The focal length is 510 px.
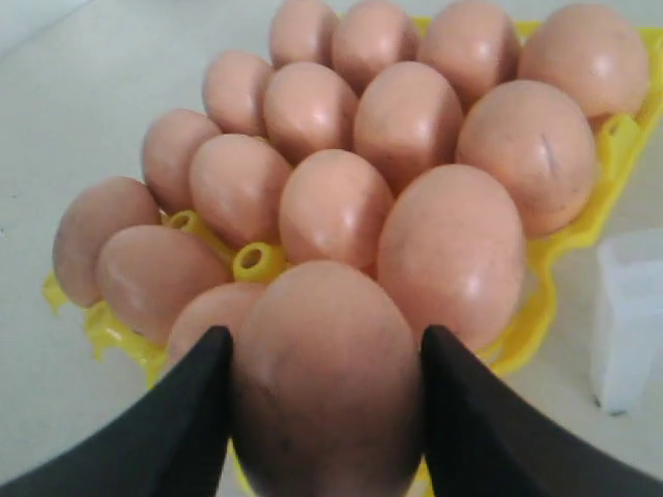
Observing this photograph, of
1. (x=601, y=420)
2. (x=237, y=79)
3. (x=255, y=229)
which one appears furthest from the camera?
(x=237, y=79)

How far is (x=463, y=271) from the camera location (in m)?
0.137

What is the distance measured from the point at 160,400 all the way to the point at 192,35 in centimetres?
45.6

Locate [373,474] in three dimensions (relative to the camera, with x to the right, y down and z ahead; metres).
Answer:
(0.008, 0.043, 0.089)

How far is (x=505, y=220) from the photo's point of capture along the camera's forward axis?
0.473 ft

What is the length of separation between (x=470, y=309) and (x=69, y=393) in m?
0.206

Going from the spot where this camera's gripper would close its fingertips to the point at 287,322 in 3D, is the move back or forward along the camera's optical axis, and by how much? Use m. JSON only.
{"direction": "back", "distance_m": 0.025}

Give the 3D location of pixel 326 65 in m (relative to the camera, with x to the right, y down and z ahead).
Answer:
(-0.002, -0.084, 0.266)

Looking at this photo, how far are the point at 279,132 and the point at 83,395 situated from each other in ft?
0.512

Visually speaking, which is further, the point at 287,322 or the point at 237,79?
the point at 237,79

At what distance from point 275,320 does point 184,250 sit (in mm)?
103

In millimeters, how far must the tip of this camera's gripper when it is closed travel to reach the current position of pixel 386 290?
38

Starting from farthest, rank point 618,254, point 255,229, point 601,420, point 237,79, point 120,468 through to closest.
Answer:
point 237,79, point 255,229, point 601,420, point 618,254, point 120,468

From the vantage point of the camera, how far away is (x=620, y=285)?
12.2cm

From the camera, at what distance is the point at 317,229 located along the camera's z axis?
16.4cm

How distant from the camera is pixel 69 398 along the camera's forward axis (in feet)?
0.811

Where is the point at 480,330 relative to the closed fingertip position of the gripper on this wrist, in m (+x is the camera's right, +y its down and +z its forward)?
(0.042, -0.003, 0.021)

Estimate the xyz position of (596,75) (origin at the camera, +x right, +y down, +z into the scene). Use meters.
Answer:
(0.092, -0.053, 0.178)

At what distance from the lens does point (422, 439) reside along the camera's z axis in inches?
3.97

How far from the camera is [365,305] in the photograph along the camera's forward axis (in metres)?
0.099

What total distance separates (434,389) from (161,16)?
0.546 m

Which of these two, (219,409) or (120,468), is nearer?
(120,468)

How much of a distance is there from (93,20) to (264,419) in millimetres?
656

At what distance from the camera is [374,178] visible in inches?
6.75

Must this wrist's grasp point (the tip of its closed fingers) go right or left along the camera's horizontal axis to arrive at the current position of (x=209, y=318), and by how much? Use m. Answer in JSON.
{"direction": "left", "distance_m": 0.035}

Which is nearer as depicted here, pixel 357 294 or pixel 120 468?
pixel 120 468

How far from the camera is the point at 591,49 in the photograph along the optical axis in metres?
0.178
